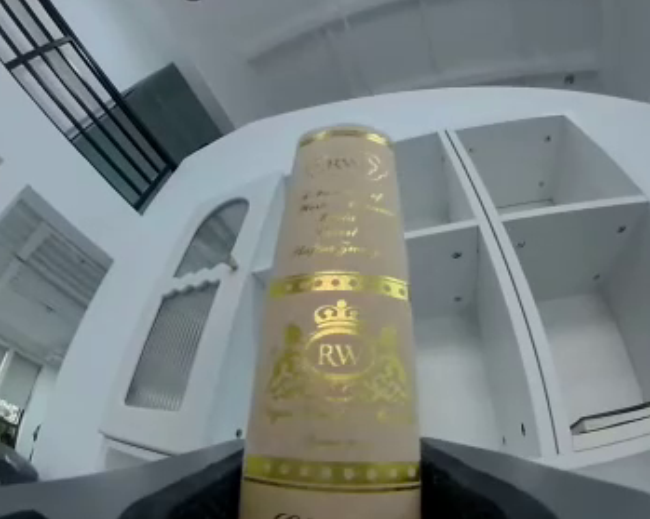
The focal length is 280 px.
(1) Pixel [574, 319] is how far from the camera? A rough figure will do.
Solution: 0.43 meters
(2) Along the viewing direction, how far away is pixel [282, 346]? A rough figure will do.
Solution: 0.08 meters
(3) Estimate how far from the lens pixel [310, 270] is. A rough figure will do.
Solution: 0.10 meters
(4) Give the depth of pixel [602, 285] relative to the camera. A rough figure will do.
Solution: 0.42 meters
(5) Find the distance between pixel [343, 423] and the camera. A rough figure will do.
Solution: 0.07 meters
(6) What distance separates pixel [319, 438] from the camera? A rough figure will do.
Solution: 0.07 meters
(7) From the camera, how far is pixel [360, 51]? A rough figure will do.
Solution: 3.49 meters
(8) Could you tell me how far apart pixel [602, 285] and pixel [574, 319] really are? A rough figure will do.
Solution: 0.09 meters
